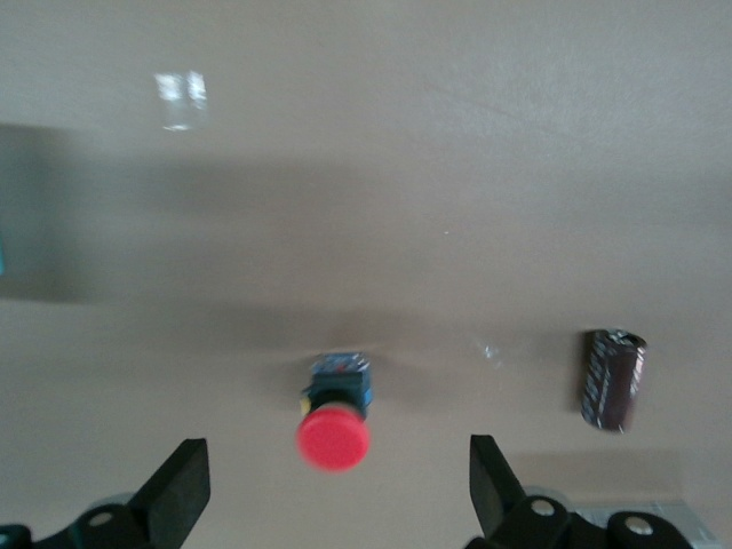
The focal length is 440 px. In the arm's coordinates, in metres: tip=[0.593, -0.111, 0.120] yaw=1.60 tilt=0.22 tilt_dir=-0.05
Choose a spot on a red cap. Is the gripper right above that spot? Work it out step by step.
Red cap: pixel (334, 437)
Going straight down, the gripper lands at: (357, 313)
Gap right in the picture ≈ -0.010 m
Gap up in the picture ≈ -0.041 m
Picture right, in the arm's axes = (cos(yaw), sin(yaw)) = (cos(1.60), sin(1.60)) = (-0.029, 1.000)
Picture up, in the arm's axes = (-sin(yaw), cos(yaw)) = (-1.000, -0.029)
Move = gap right × picture right + gap up × picture up = -0.010 × (-0.029, 1.000) + (-0.041) × (-1.000, -0.029) = (0.041, -0.009) m
Target = tip + move = (0.593, -0.111) + (0.041, -0.009) = (0.634, -0.120) m
Distance to move = √(0.041² + (-0.009)²) = 0.042 m
Lined up (within 0.02 m)? 0.042 ≥ 0.02, so no
